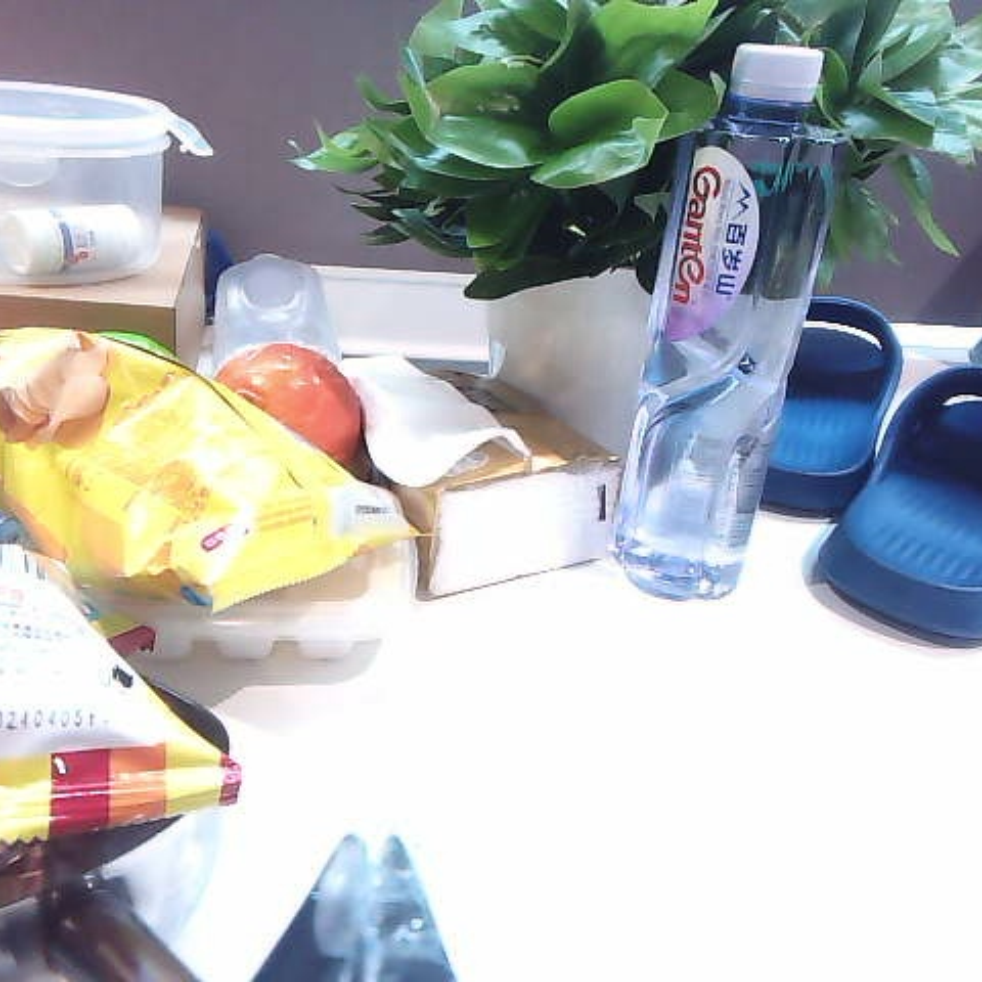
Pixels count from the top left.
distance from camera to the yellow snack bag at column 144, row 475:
12.2 inches
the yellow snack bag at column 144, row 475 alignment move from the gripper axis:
left: 3.9 inches, down: 3.0 inches
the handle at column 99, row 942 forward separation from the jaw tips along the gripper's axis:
2.2 inches
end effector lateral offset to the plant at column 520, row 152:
right: 1.1 inches
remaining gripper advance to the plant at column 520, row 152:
12.8 inches
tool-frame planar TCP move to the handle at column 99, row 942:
left: 2.7 inches, down: 4.1 inches
